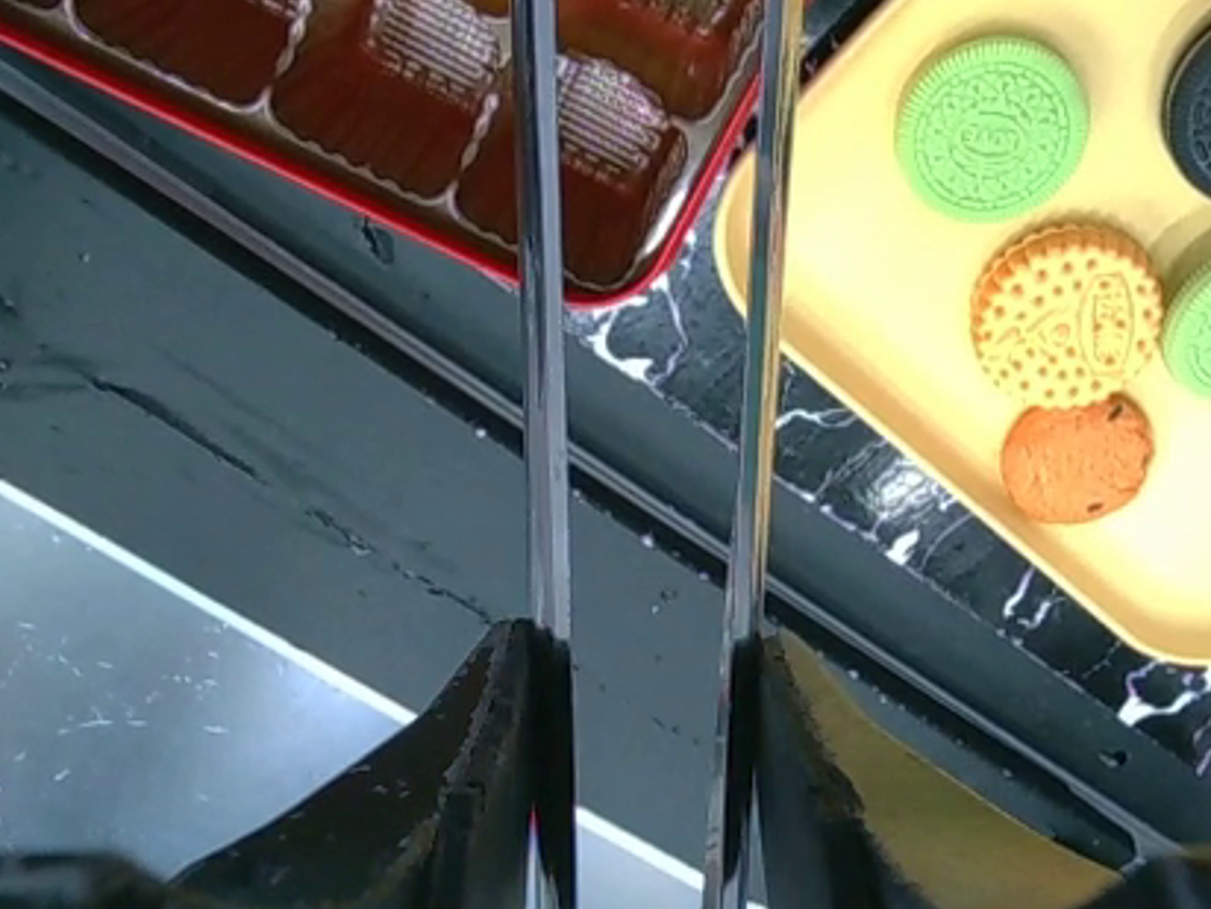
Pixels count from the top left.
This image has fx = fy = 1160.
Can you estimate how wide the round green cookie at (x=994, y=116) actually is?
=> 4.2 cm
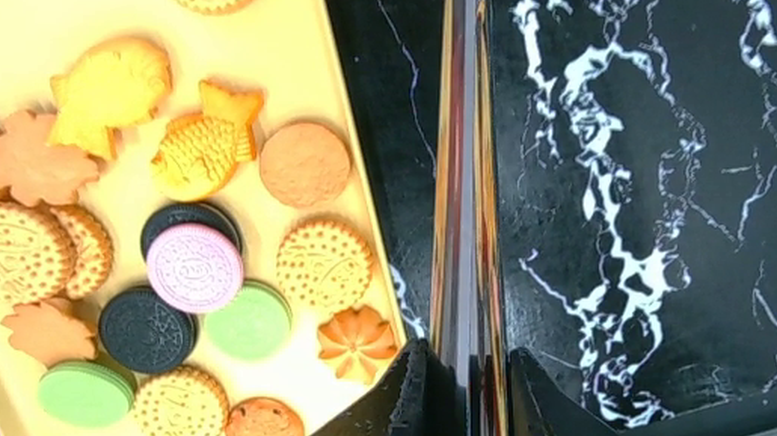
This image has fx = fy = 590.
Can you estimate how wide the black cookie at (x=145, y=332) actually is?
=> 4.5 cm
